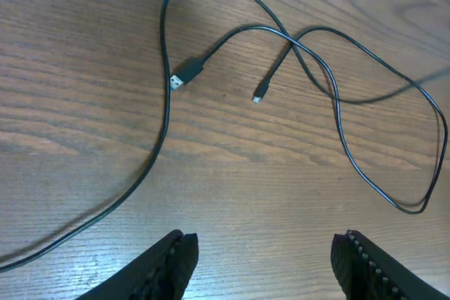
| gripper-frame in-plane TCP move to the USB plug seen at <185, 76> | left: 3 inches / up: 1 inch |
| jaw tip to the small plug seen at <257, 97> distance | 9 inches |
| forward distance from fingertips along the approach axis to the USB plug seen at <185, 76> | 8 inches |
